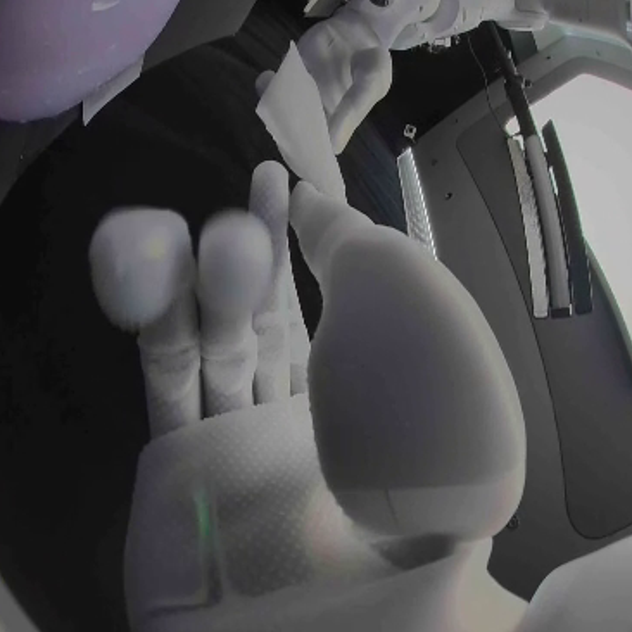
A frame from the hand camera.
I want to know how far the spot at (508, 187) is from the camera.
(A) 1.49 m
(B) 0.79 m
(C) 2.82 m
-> (A)
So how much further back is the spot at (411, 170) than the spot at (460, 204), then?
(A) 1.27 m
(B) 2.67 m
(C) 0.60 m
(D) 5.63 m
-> (C)
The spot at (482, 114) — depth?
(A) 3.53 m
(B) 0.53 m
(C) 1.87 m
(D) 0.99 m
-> (C)
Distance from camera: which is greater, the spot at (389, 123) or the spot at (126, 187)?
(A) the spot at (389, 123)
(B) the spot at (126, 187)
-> (A)
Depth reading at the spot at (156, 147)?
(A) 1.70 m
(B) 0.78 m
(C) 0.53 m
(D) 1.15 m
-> (C)
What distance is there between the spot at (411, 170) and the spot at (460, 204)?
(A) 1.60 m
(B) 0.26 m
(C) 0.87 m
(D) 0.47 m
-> (C)
